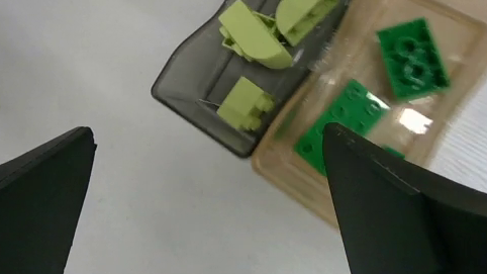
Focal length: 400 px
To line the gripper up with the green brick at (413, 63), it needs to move 0.13 meters to the right.
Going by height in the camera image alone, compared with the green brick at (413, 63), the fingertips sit lower.
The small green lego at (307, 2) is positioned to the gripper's right.
